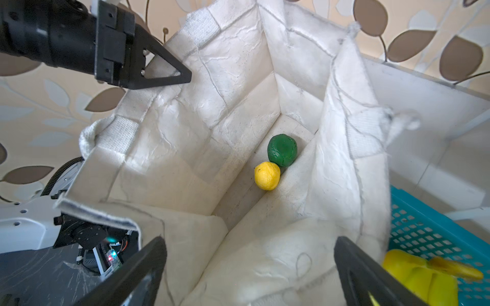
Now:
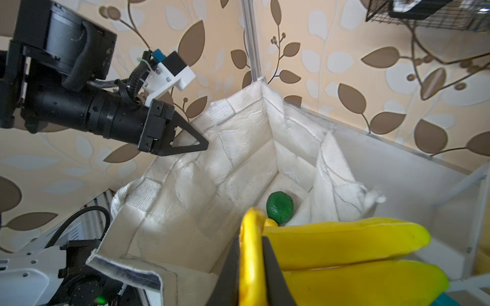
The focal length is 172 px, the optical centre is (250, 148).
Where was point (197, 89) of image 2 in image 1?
[177, 14]
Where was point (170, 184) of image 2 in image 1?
[151, 124]
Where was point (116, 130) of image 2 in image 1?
[59, 53]
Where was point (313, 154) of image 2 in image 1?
[322, 80]
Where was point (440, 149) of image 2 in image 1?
[468, 74]
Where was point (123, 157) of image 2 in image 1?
[107, 105]
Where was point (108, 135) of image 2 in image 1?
[51, 61]
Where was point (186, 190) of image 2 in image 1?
[172, 132]
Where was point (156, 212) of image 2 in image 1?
[137, 154]
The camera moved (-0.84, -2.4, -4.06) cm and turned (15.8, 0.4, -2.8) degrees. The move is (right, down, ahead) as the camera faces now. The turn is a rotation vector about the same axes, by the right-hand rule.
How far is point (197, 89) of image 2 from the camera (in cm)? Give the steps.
Match in image 1: (177, 14)
Lens distortion: small, but non-square pixels can throw off triangulation
Depth by eye ≈ 66.5 cm
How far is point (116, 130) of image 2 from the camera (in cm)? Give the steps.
Match in image 1: (59, 53)
Lens distortion: small, but non-square pixels can throw off triangulation
Depth by eye ≈ 21.9 cm
